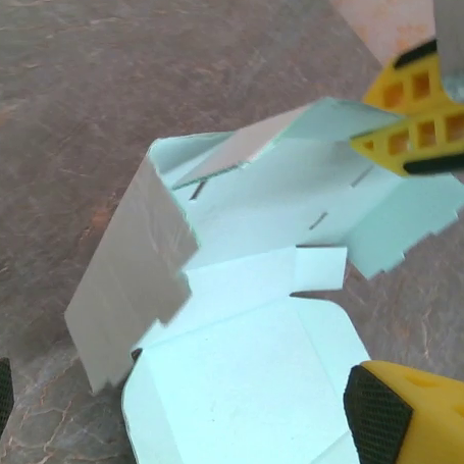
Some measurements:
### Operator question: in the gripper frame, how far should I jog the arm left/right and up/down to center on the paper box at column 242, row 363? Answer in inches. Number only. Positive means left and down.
-1.6, 4.6

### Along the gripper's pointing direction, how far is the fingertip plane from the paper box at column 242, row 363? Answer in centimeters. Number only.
12.6

